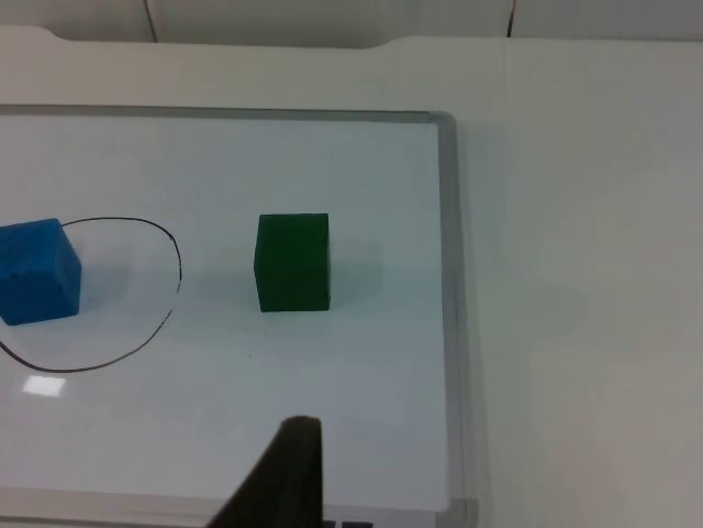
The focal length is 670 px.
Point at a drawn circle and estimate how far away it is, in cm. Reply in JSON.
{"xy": [133, 270], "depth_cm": 50.3}
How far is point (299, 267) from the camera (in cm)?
43.4
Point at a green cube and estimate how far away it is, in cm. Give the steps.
Position in the image: (291, 259)
Endpoints: (290, 215), (293, 311)
Apparent size = sqrt((293 - 290)**2 + (311 - 215)**2) = 96 px
True size ~ 6.6 cm
Distance = focal length * true size / apparent size = 670 * 6.6 / 96 = 46.1 cm
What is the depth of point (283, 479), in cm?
9.4
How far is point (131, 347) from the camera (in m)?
0.456
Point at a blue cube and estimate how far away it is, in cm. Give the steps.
Position in the image: (40, 264)
Endpoints: (40, 220), (40, 320)
Apparent size = 320 - 220 = 100 px
True size ~ 6.9 cm
Distance = focal length * true size / apparent size = 670 * 6.9 / 100 = 46.2 cm
